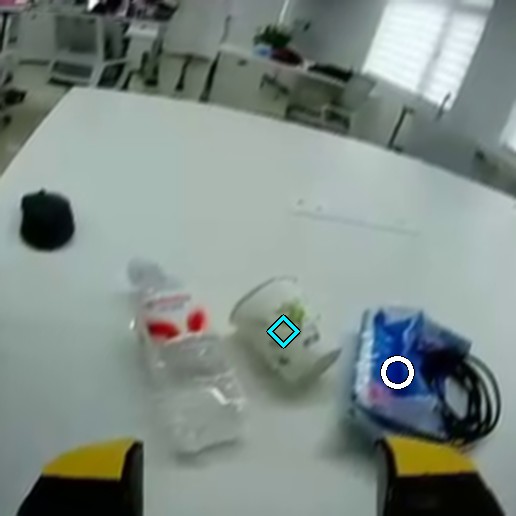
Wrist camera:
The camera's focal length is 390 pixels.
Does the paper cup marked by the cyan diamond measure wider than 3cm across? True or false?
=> True
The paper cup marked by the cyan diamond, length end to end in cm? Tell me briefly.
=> Somewhere around 8.9cm.
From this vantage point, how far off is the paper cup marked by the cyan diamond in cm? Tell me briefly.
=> Around 31.0cm.
